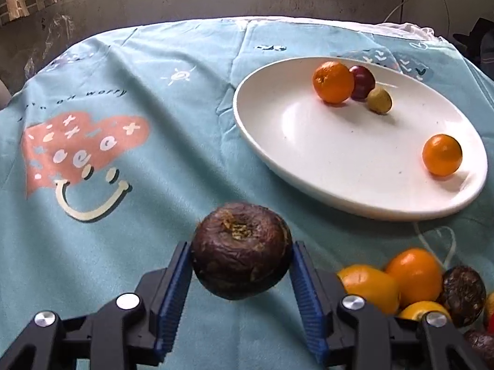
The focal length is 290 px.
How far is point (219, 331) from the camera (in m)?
0.145
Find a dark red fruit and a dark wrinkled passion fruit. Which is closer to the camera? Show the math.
Dark red fruit: pixel (362, 81), depth ≈ 29.5 cm
Dark wrinkled passion fruit: pixel (242, 249), depth ≈ 10.5 cm
Depths: 10.5 < 29.5
Closer: dark wrinkled passion fruit
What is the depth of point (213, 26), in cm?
53.4
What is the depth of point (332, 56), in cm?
37.5
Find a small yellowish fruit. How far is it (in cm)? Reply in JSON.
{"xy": [378, 100], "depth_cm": 28.0}
